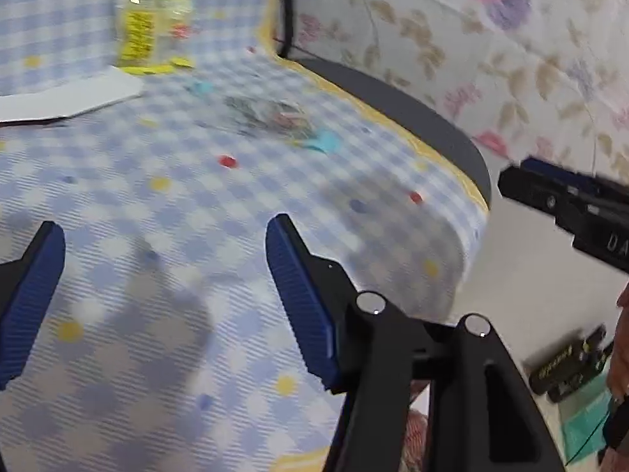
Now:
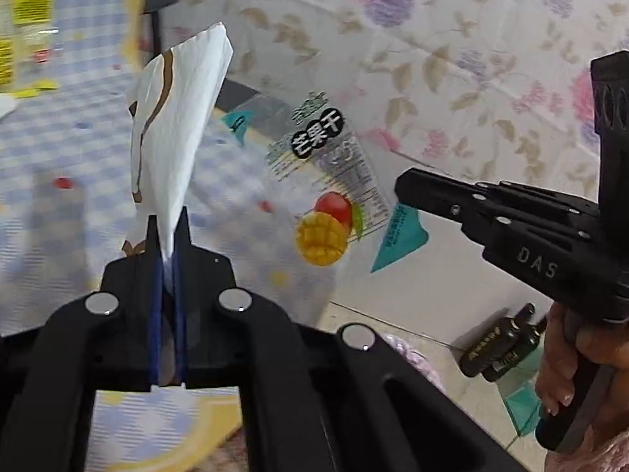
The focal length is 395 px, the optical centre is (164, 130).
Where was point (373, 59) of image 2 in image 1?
[492, 61]
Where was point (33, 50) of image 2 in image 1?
[173, 24]
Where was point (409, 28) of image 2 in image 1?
[526, 33]
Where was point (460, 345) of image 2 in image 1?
[532, 363]
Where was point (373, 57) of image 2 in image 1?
[492, 59]
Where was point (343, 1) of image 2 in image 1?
[467, 0]
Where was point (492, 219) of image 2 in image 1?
moved
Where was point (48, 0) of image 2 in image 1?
out of view
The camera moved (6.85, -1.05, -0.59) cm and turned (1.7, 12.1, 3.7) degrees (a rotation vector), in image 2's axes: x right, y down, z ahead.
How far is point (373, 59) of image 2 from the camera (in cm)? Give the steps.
In image 1: (492, 61)
Lens distortion: too large to triangulate
Estimated depth ~ 57.7 cm
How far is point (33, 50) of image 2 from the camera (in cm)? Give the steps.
In image 1: (173, 24)
Lens distortion: too large to triangulate
Estimated depth ~ 44.6 cm
